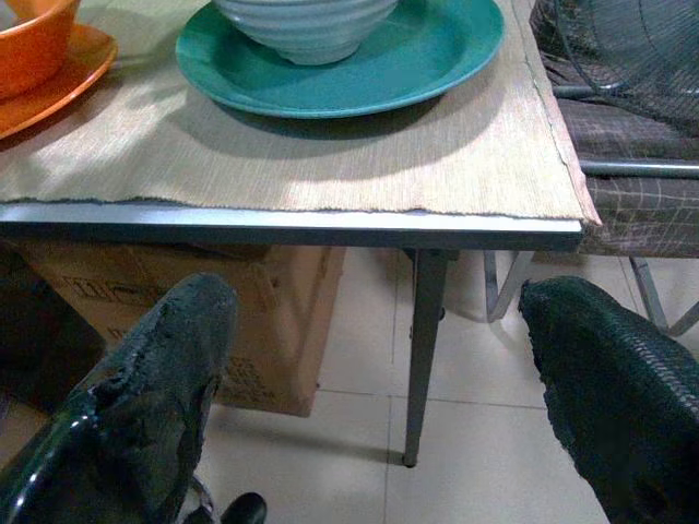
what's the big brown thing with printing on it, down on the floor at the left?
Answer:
it's a cardboard box.
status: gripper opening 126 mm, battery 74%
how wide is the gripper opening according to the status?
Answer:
126 mm
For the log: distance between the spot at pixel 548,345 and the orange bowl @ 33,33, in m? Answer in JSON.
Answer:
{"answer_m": 0.360}
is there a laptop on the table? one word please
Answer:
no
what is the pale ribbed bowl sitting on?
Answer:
it's sitting on a teal plate.
